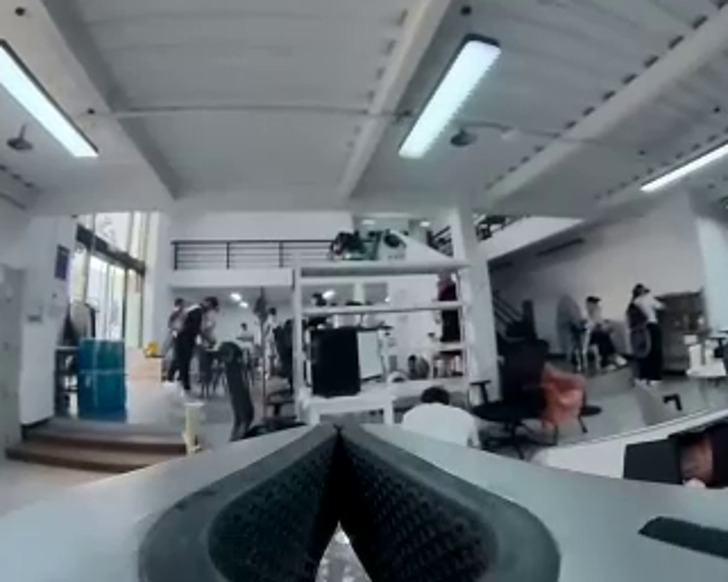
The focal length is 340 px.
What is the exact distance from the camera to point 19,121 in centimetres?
166.0

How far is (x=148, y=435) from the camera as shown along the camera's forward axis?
9.230ft

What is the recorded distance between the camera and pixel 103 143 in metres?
2.23

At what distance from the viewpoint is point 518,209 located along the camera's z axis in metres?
4.11

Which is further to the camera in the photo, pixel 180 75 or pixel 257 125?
pixel 257 125

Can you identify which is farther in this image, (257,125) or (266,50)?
(257,125)

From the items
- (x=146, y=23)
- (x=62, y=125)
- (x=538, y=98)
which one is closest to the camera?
(x=146, y=23)

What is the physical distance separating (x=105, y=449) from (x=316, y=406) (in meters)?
2.19

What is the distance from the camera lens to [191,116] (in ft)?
7.00

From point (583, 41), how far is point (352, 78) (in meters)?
1.55

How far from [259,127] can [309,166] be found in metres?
0.78

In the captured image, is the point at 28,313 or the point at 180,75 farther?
the point at 28,313

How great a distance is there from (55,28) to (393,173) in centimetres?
302.0

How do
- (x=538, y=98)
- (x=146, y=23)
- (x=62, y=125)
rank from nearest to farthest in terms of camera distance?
(x=146, y=23) → (x=62, y=125) → (x=538, y=98)

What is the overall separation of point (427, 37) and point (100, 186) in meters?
3.47

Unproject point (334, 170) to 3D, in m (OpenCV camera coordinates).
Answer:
(-0.282, -1.199, 3.263)

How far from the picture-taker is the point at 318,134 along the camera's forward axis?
2.60 meters

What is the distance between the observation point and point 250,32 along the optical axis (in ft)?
4.95

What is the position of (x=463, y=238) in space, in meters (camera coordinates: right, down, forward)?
(1.151, -0.587, 3.855)

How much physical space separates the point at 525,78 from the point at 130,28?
2539mm

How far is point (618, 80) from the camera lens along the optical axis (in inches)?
80.00

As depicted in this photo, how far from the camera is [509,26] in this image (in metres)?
1.61

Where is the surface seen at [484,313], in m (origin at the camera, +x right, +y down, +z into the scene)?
(1.327, 0.260, 3.734)
